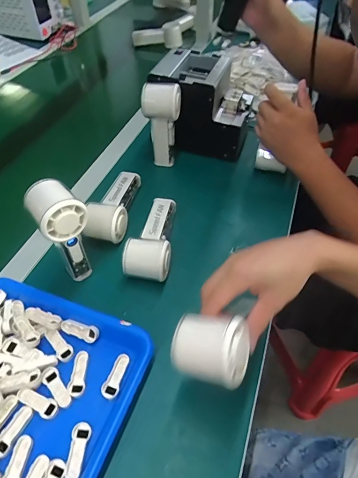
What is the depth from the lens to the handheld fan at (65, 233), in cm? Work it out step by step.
Edge pixels: (31, 185), (91, 273)
True size across the line of sight ~ 14.0 cm
Size in pixels = sqrt((91 - 31)**2 + (273 - 185)**2) = 107 px
Focal length ~ 340 px
Depth = focal length * true size / size in pixels = 340 * 14.0 / 107 = 44.5 cm
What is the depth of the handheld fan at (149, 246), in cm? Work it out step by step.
Edge pixels: (156, 198), (145, 279)
True size across the line of sight ~ 12.4 cm
Size in pixels = sqrt((156 - 145)**2 + (279 - 198)**2) = 82 px
Depth = focal length * true size / size in pixels = 340 * 12.4 / 82 = 51.4 cm
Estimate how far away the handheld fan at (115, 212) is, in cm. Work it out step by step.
Edge pixels: (123, 171), (102, 240)
True size across the line of sight ~ 11.9 cm
Size in pixels = sqrt((123 - 102)**2 + (240 - 171)**2) = 72 px
Depth = focal length * true size / size in pixels = 340 * 11.9 / 72 = 56.2 cm
